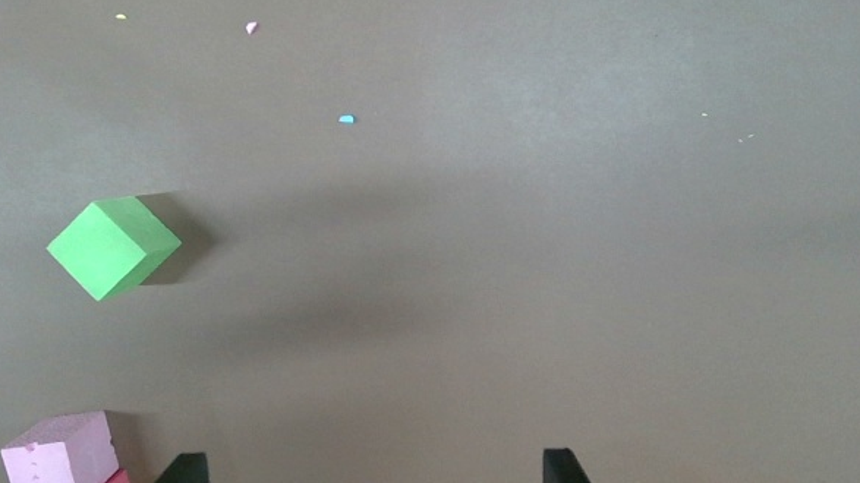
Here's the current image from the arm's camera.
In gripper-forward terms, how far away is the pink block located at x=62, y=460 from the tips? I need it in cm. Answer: 30.6 centimeters
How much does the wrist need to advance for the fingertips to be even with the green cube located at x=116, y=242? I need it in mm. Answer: 286 millimeters
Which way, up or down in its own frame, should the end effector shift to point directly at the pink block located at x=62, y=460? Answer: Down
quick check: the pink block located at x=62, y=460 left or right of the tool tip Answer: Left
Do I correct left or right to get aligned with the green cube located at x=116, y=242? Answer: Left
